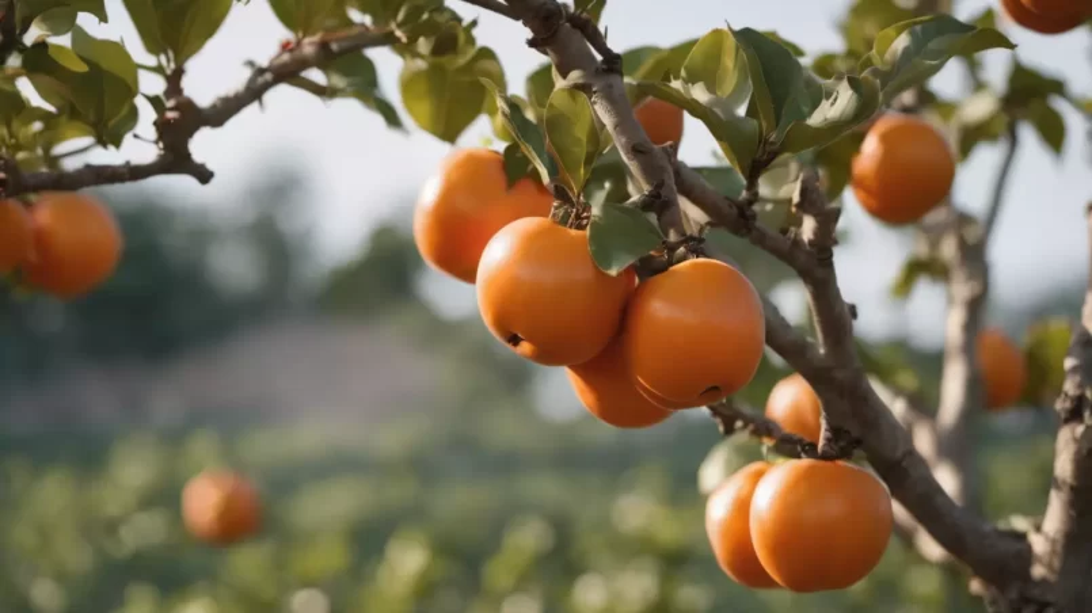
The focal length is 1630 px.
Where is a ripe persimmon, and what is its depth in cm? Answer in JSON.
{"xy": [550, 293], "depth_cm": 71.6}
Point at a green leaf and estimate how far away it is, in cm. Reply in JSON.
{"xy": [925, 49], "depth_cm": 78.1}
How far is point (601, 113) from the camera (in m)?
0.77
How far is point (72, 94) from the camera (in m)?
0.87
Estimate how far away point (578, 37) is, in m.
0.78
